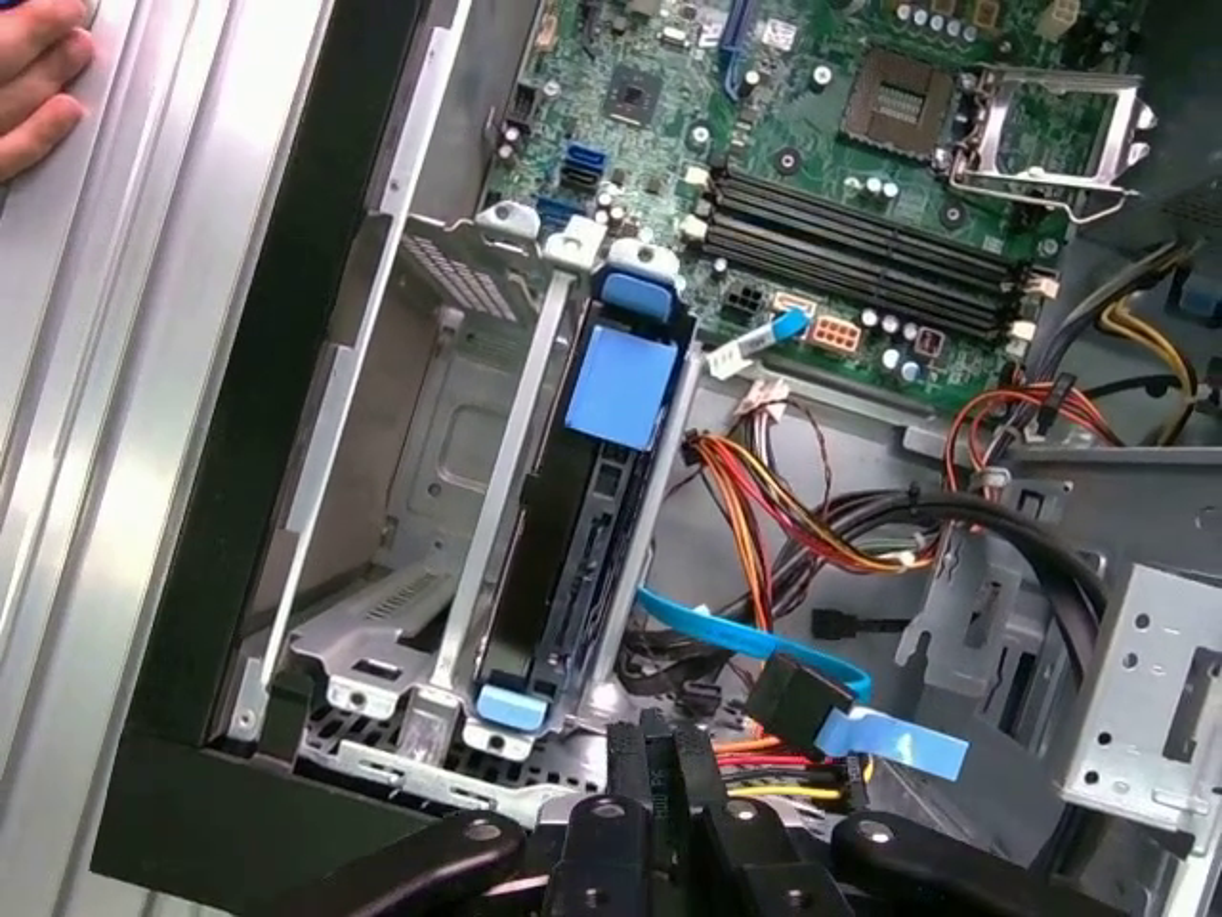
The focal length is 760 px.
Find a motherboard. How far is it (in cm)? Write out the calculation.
Pixel: (770, 138)
Edges: (521, 79), (1071, 214)
Size in the image = √((1071 - 521)² + (214 - 79)²) = 566 px
Real size ≈ 24.0 cm
Depth = focal length × real size / size in the image = 760 × 24.0 / 566 = 32.2 cm
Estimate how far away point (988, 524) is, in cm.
26.8
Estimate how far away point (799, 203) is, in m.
0.314
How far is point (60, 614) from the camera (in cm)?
34.2
